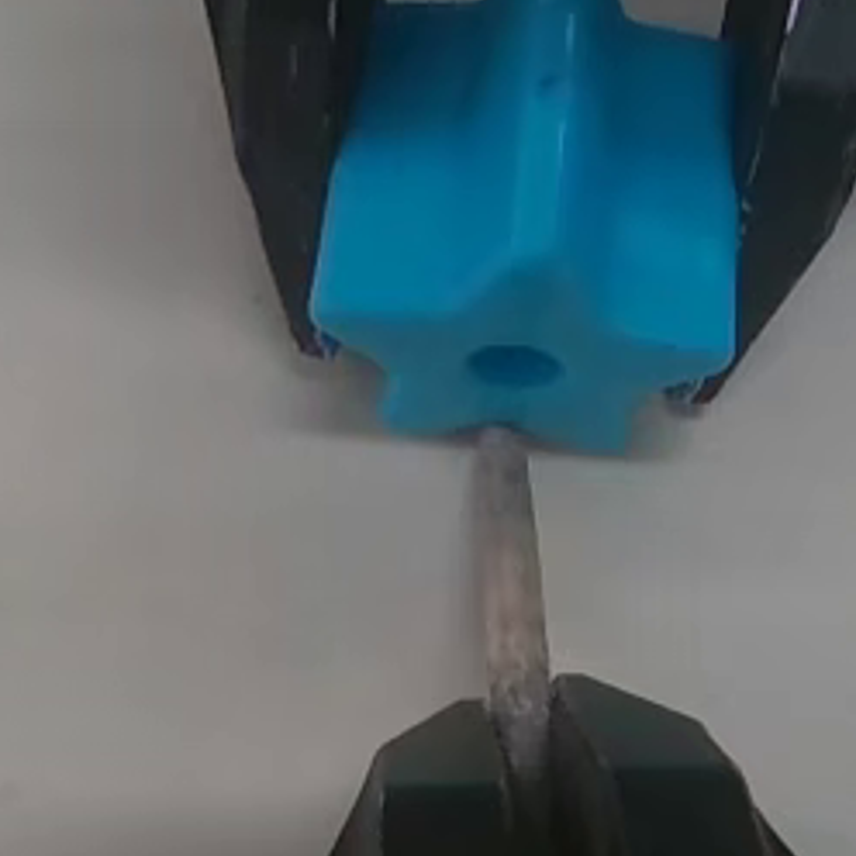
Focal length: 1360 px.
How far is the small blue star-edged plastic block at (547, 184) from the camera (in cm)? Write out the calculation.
Actual size ≈ 3.0 cm
Edges: (336, 163), (738, 203)
Size in the image = √((738 - 336)² + (203 - 163)²) = 404 px
Distance = focal length × actual size / size in the image = 1360 × 3.0 / 404 = 10.1 cm
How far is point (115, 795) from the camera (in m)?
0.103
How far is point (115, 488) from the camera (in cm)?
11.4
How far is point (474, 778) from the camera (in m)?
0.078
